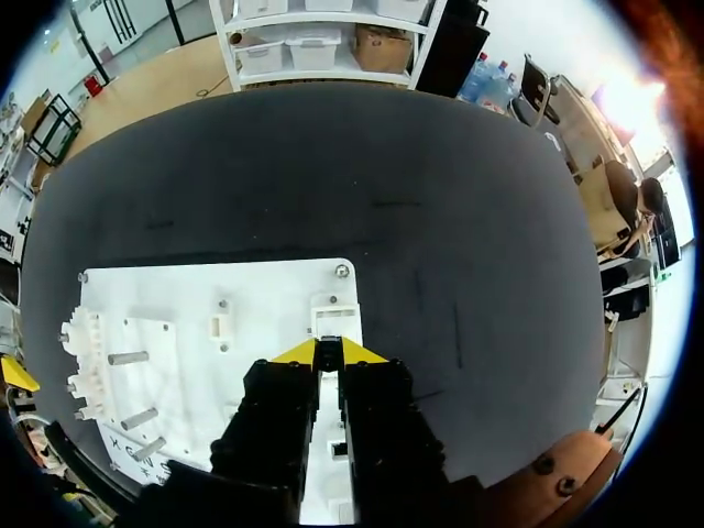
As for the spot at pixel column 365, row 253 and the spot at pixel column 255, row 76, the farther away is the spot at pixel column 255, row 76.
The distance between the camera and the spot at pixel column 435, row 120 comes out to 22 centimeters.
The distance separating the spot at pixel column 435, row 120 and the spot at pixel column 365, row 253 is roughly 19 centimeters.
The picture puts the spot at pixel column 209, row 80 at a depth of 111 centimeters.
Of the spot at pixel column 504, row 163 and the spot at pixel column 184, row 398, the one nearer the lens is the spot at pixel column 184, row 398.
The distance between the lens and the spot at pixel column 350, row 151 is 20 centimeters.
